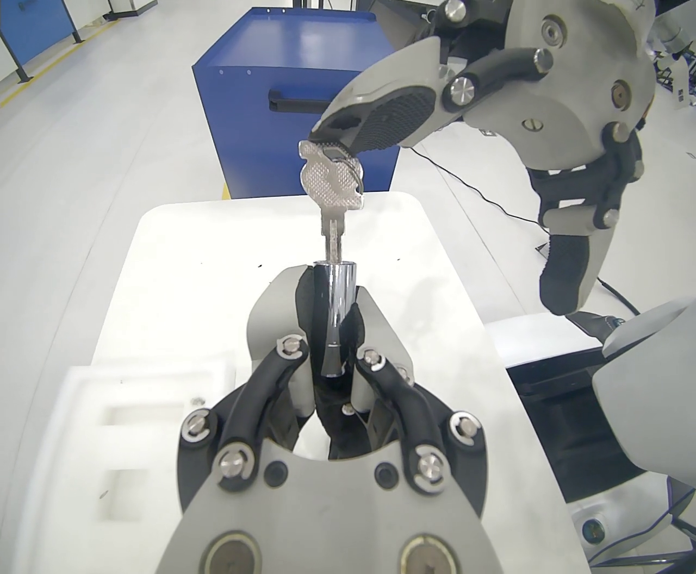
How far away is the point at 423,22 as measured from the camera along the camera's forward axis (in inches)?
63.82

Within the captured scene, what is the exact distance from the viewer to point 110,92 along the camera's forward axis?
2171mm

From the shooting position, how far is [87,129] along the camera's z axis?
5.962 feet

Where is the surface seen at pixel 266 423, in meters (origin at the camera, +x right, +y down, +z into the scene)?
(-0.019, 0.037, 0.072)

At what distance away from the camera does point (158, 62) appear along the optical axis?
2573 millimetres

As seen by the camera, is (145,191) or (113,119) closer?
(145,191)

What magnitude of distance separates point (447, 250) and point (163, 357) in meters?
1.354

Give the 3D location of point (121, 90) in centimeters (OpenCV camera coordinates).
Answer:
(-193.7, -184.1, 218.6)

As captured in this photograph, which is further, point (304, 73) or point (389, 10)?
point (389, 10)

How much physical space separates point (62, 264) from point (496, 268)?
212.8cm

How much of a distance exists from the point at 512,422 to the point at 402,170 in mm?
1760

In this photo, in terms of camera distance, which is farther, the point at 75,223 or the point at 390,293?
the point at 75,223

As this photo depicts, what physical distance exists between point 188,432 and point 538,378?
0.900m

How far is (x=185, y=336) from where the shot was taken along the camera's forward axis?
1.267 feet

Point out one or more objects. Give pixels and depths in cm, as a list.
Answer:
- key (333,185): 10.9 cm

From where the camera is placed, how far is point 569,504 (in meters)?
0.486

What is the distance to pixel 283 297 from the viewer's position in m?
0.103

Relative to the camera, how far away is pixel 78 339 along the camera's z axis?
965 millimetres
